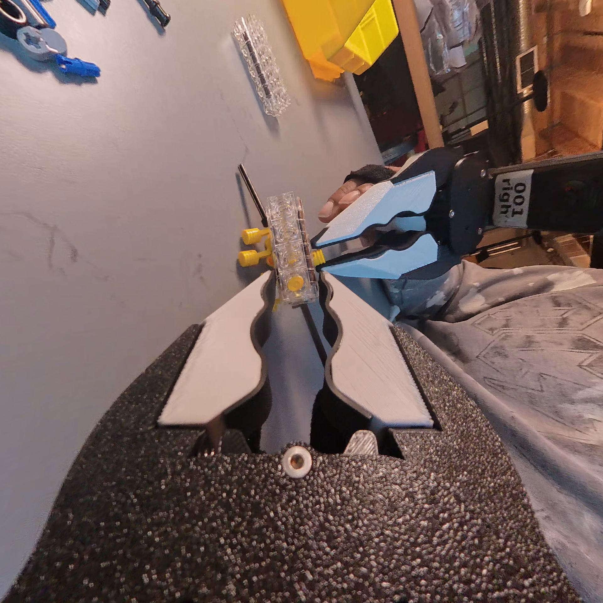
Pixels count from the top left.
camera range to the point at (x=510, y=41): 428.2 centimetres
depth excess of the point at (x=288, y=404) over the point at (x=149, y=331): 6.3 centimetres
lens-to-point at (x=81, y=78) distance: 10.8 centimetres
the point at (x=325, y=451) distance from the point at (x=337, y=77): 56.1 centimetres
the point at (x=337, y=77) observed depth: 43.8 centimetres
farther target (the point at (x=325, y=451), the point at (x=115, y=368)): the point at (x=325, y=451)
measured distance the point at (x=288, y=404) to the point at (x=81, y=78): 19.7 centimetres
